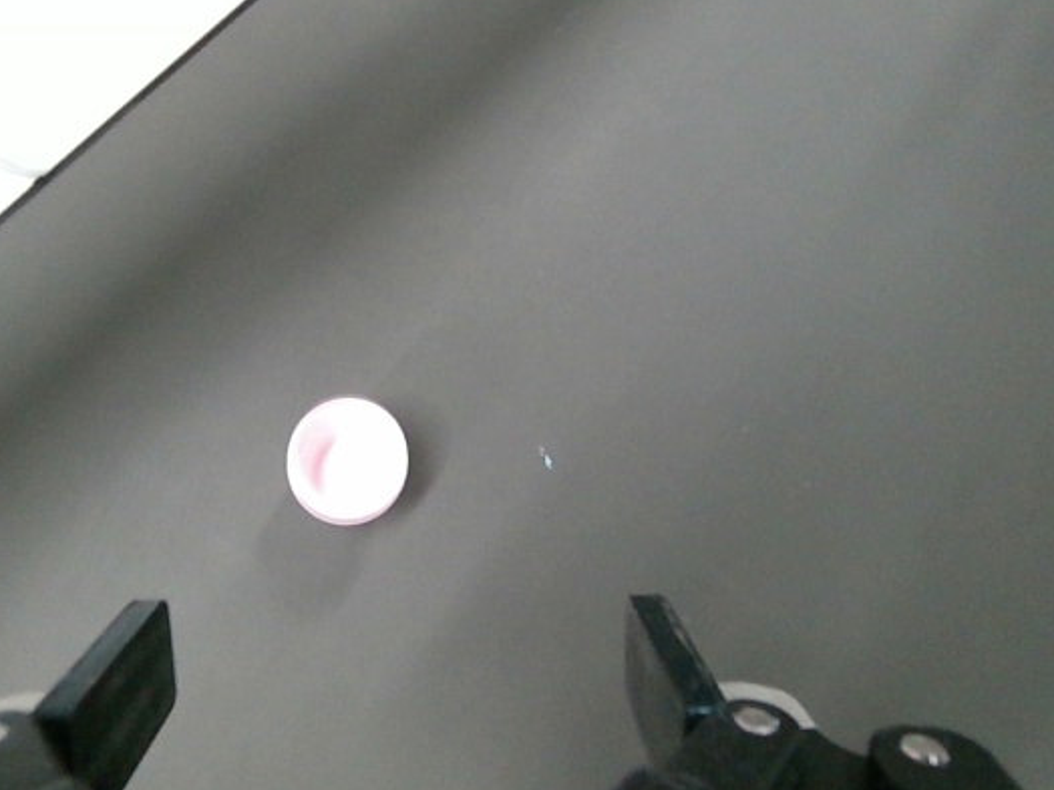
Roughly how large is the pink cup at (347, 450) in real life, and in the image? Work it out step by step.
Real span ≈ 8.1 cm
Endpoints: (347, 397), (347, 525)
Span in the image = 525 - 397 = 128 px
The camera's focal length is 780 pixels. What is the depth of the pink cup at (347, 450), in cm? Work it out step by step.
Depth = focal length · real span / span in the image = 780 · 8.1 / 128 = 49.4 cm
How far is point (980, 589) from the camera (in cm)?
60.7
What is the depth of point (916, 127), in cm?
71.2
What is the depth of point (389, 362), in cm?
59.5
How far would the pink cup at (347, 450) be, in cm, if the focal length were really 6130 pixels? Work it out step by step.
Depth = focal length · real span / span in the image = 6130 · 8.1 / 128 = 387.9 cm
